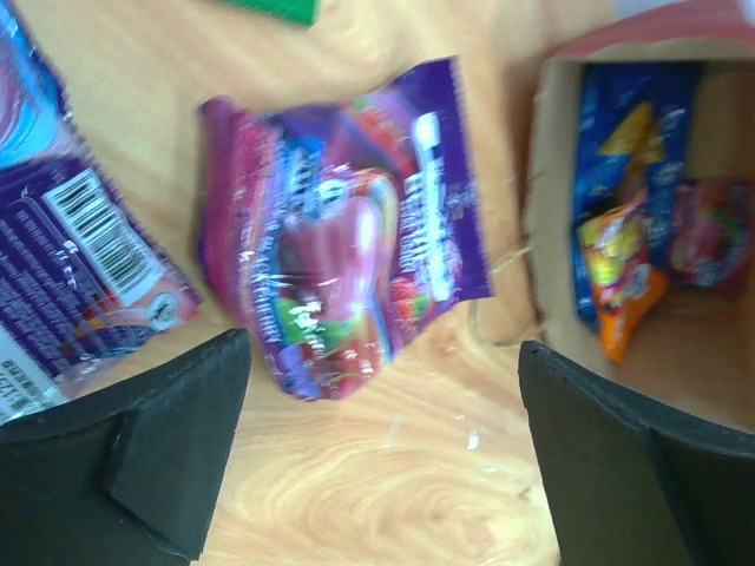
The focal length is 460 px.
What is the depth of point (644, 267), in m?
0.494
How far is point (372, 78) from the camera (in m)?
0.228
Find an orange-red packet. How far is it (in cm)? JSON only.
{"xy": [628, 285], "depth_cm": 46.3}
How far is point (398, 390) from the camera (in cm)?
26.0
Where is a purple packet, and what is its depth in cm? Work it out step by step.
Pixel: (342, 223)
Endpoints: (320, 105), (362, 384)
Size in pixels = √((362 - 320)² + (384 - 105)²) = 282 px
True size ≈ 11.7 cm
Distance from the camera = focal length × true size / size in pixels = 460 × 11.7 / 282 = 19.1 cm
